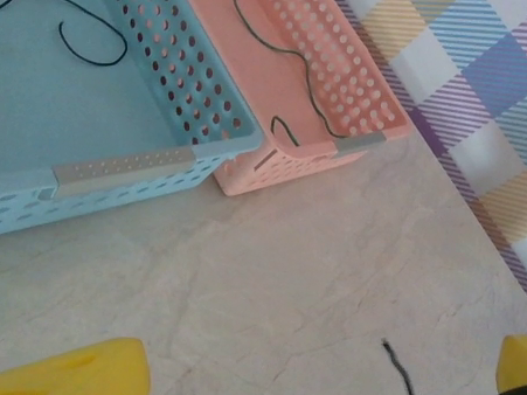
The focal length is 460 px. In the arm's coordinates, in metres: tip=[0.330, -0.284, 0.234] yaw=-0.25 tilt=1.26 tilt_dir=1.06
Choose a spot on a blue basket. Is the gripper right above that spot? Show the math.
Blue basket: pixel (76, 137)
Where the gripper would land: below the image
Offset right in the image ≈ -0.057 m
Offset up in the image ≈ 0.202 m
Image right, in the arm's axes = (cos(yaw), sin(yaw)) = (cos(-0.25), sin(-0.25)) = (0.969, -0.247)
Image up, in the arm's axes = (-sin(yaw), cos(yaw)) = (0.247, 0.969)
Move = offset right × image right + offset up × image up = -0.057 × (0.969, -0.247) + 0.202 × (0.247, 0.969) = (-0.005, 0.210) m
Target = tip + move = (0.330, -0.284) + (-0.005, 0.210) = (0.325, -0.074) m
Distance to move = √((-0.005)² + 0.210²) = 0.210 m
Lined up (within 0.02 m)? 0.210 ≥ 0.02, so no
